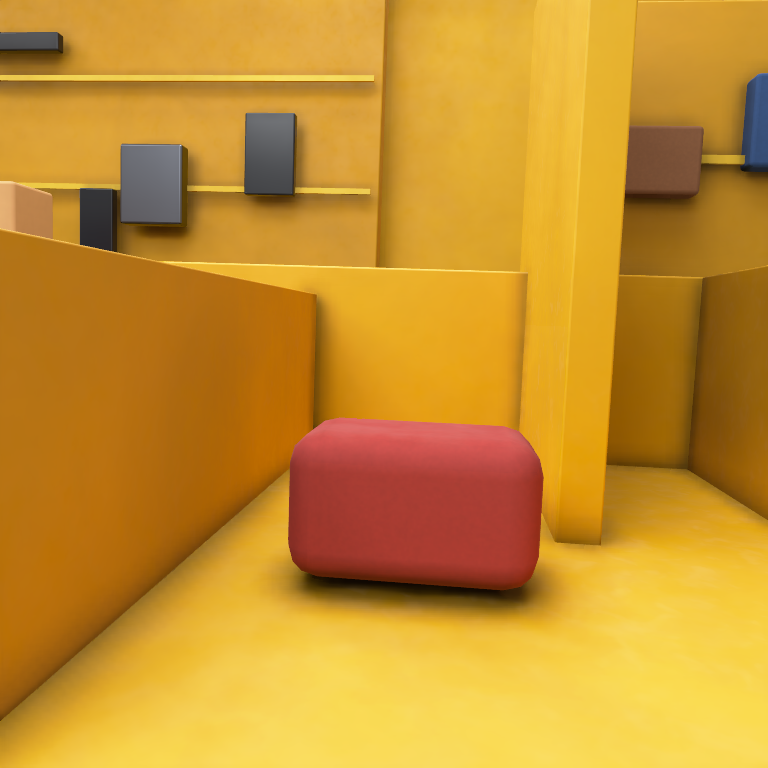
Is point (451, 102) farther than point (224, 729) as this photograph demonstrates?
Yes

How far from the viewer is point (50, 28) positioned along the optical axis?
1959mm

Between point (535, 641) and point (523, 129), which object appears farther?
point (523, 129)

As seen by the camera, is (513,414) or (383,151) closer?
(513,414)

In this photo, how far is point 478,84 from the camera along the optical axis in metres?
1.97

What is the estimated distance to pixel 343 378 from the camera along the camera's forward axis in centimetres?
123.0

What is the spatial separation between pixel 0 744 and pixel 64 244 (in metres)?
0.29

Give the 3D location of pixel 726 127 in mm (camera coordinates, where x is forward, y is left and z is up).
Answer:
(1237, -621, 465)

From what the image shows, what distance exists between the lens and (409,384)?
121.8cm

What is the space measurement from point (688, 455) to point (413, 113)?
1.30 m

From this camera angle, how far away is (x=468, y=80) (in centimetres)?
196.7

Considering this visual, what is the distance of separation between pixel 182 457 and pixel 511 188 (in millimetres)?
1585

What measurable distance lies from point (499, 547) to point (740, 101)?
108.0 centimetres

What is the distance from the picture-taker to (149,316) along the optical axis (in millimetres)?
559

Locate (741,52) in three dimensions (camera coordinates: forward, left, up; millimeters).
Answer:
(1224, -641, 595)

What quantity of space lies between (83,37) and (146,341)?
181.9 cm

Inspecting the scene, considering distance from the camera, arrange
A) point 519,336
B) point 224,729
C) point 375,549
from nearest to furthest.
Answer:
1. point 224,729
2. point 375,549
3. point 519,336

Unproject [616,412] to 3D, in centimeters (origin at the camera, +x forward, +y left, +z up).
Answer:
(118.5, -40.4, -4.9)

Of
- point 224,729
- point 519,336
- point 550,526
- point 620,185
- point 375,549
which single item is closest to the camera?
point 224,729

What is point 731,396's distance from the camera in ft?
3.31

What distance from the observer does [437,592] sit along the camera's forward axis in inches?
23.72

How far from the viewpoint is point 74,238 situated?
2.01 m

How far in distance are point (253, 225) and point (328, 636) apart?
1608mm
